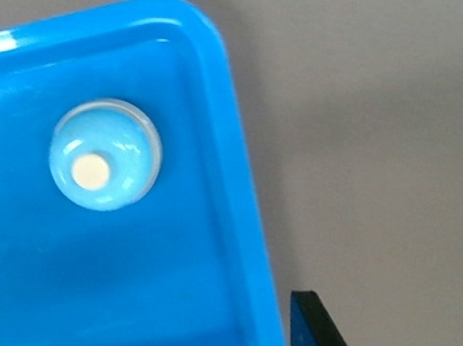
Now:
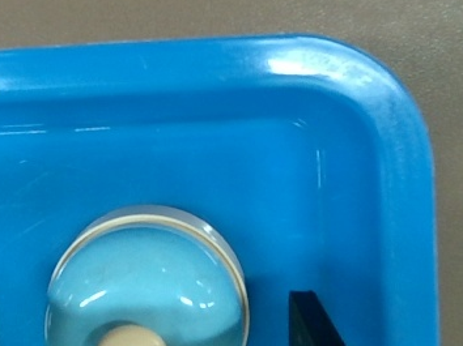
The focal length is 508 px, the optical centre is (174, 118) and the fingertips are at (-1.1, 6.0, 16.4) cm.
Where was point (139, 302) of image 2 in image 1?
[93, 145]
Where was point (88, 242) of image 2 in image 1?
[66, 120]
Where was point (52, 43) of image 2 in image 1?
[30, 18]
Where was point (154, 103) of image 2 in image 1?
[85, 43]
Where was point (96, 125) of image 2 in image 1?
[62, 60]
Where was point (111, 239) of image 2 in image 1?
[78, 118]
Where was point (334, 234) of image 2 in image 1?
[193, 100]
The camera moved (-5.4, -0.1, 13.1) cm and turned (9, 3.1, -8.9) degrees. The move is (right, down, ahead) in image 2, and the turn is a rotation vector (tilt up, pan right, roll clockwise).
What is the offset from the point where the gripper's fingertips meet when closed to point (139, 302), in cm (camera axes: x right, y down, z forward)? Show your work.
In image 1: (93, 145)
Lens distortion: small
Without the rotation = (93, 145) rotated by (-9, -3.1, 8.9) degrees = (53, 211)
Shift in y = 211 - 302 = -91 px
Pixels from centre = 211 - 118 = 93 px
Depth = (focal length · move down - pixels from centre · move ahead) / shift = (508 · (-0.1) - 93 · 13.1) / (-91) = (-50.8 - 1218.3) / (-91) = -1269.1 / (-91) = 13.9 cm
Right of the camera = (x - centre x) · depth / focal length = (139 - 174) · 13.9 / 508 = -1.0 cm
Down from the camera = (y - centre y) · depth / focal length = (302 - 118) · 13.9 / 508 = 5.0 cm
Offset = (right, down, depth) - fingertips = (-1.0, 5.0, 13.9) - (-1.1, 6.0, 16.4) = (0.1, -1.0, -2.5) cm
Is that point where the fingertips would close? maybe
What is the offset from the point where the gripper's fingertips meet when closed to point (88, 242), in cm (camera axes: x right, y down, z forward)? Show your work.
In image 1: (66, 120)
Lens distortion: small
Without the rotation = (66, 120) rotated by (-9, -3.1, 8.9) degrees = (30, 181)
Shift in y = 181 - 242 = -61 px
Pixels from centre = 181 - 118 = 63 px
Depth = (focal length · move down - pixels from centre · move ahead) / shift = (508 · (-0.1) - 63 · 13.1) / (-61) = (-50.8 - 825.3) / (-61) = -876.1 / (-61) = 14.4 cm
Right of the camera = (x - centre x) · depth / focal length = (88 - 174) · 14.4 / 508 = -2.4 cm
Down from the camera = (y - centre y) · depth / focal length = (242 - 118) · 14.4 / 508 = 3.5 cm
Offset = (right, down, depth) - fingertips = (-2.4, 3.5, 14.4) - (-1.1, 6.0, 16.4) = (-1.3, -2.5, -2.0) cm
Is that point where the fingertips would close? no
